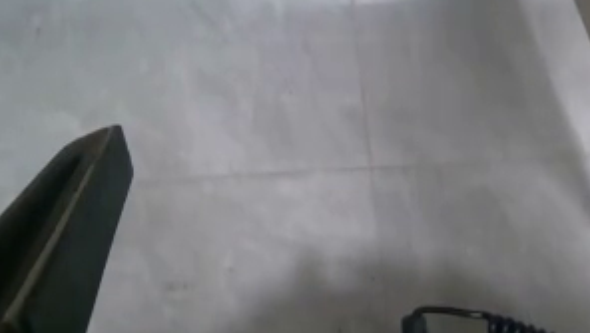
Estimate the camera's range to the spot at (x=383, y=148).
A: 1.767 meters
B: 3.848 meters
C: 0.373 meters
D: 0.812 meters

D

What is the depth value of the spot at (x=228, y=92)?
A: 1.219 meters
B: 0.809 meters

B

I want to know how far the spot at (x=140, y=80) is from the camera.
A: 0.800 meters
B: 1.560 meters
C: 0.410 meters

A

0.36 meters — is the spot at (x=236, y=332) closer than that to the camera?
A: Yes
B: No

B

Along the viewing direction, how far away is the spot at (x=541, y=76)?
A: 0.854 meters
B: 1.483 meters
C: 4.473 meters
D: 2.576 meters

A

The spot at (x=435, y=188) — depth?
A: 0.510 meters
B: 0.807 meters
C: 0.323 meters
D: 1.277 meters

B

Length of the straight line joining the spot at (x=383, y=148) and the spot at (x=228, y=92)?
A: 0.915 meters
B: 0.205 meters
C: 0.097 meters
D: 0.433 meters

B

